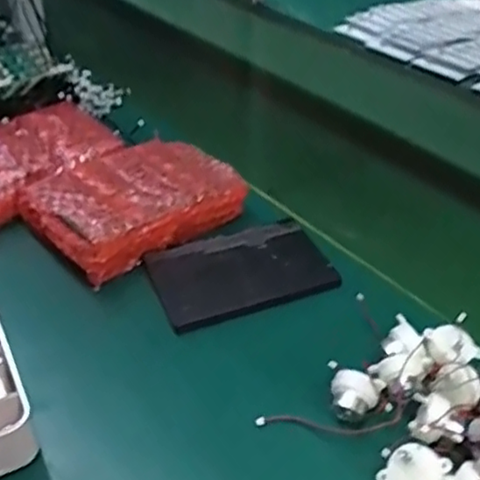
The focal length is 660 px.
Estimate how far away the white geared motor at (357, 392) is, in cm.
45.8
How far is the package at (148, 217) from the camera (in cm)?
63.9
